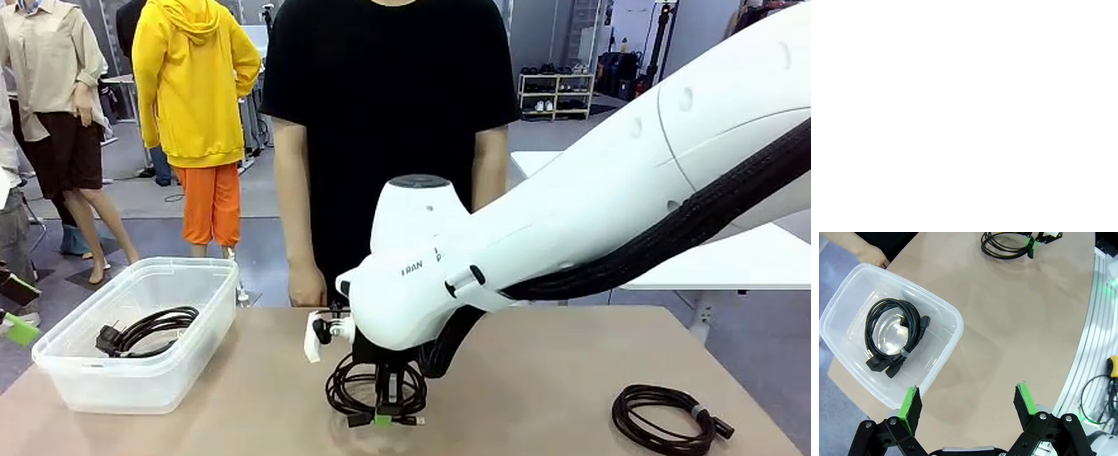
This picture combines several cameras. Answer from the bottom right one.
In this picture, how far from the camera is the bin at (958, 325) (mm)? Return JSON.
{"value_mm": 285}
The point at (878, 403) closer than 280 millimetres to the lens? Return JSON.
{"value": false}
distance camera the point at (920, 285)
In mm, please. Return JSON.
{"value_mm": 431}
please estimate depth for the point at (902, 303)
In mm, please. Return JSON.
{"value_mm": 344}
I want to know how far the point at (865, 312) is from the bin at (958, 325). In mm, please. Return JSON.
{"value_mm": 308}
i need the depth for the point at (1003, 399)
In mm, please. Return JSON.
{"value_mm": 364}
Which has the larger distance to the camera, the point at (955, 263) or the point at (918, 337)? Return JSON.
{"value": "point at (955, 263)"}
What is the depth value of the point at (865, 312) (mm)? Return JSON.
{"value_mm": 411}
